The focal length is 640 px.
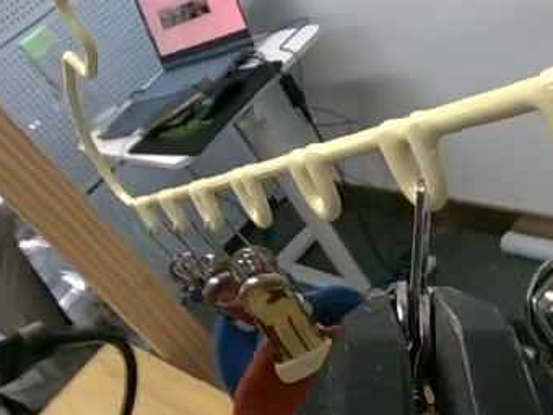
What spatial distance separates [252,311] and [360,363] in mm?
129

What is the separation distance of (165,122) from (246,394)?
110.7 centimetres

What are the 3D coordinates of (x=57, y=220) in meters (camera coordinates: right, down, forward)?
(-0.179, 0.012, 0.551)

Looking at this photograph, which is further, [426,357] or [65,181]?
[65,181]

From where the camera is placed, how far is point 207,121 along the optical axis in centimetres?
120.0

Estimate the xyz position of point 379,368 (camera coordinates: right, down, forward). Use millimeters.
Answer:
(12, 19, 73)

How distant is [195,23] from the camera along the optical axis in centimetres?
148.5

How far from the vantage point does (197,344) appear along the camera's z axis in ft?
2.038

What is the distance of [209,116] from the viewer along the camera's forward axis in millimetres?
1204

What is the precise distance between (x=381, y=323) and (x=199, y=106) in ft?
3.859

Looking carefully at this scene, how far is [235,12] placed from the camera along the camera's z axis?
1.368 meters

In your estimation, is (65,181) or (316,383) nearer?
(316,383)

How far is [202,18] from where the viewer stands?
145.6cm

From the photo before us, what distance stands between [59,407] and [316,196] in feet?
1.927

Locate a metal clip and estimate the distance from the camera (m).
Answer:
[420, 253], 0.102 m

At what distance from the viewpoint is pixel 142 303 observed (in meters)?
0.594

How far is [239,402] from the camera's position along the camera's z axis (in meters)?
0.224
